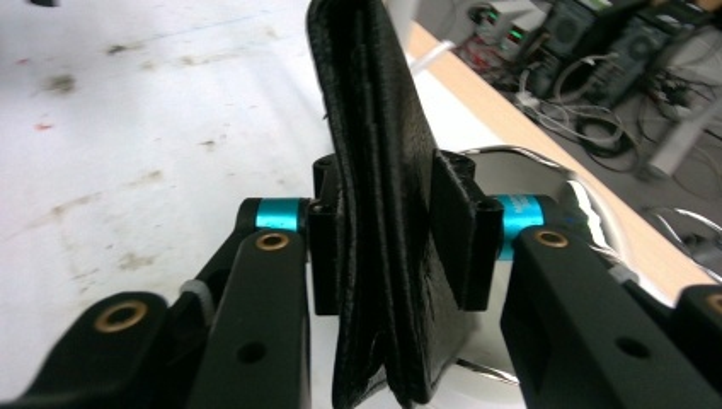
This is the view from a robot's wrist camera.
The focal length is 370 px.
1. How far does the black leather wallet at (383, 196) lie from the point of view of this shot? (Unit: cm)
8.3
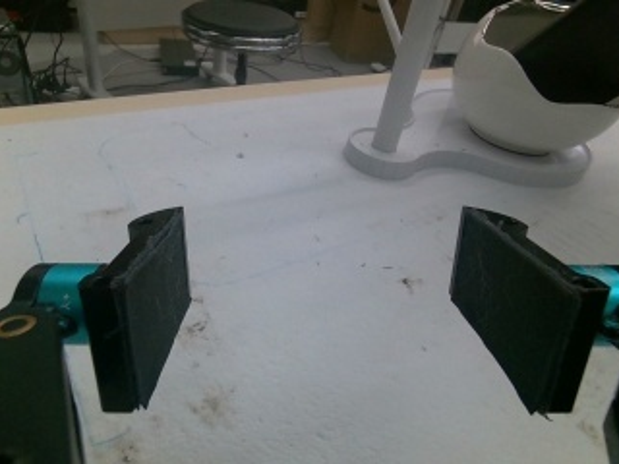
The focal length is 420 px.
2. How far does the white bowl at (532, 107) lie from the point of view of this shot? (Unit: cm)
32.1
